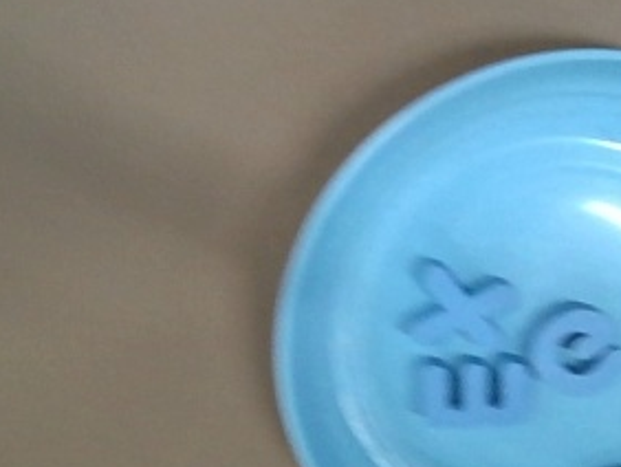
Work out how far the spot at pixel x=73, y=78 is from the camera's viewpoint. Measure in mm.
about 291 millimetres
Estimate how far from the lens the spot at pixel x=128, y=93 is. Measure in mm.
about 291 millimetres
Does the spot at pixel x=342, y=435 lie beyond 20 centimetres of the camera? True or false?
true
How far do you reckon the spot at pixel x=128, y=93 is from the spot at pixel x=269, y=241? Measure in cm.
about 6.8 centimetres
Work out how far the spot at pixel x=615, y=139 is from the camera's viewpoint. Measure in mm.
about 274 millimetres
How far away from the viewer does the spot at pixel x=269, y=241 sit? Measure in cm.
about 29.8 centimetres
